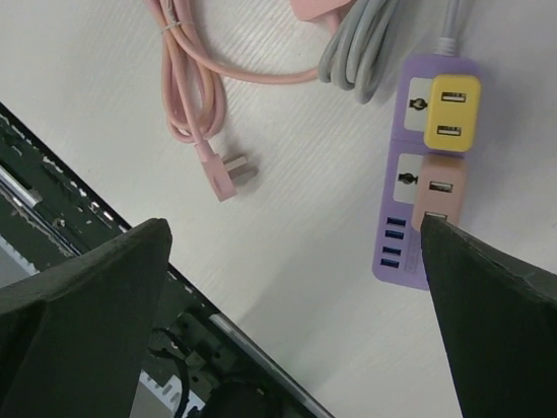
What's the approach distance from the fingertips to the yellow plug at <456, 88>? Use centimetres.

10.0 centimetres.

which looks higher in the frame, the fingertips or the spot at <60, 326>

The fingertips.

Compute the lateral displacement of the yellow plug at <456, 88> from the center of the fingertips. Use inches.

3.4 inches right.

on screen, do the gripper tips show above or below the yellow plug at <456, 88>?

Below.

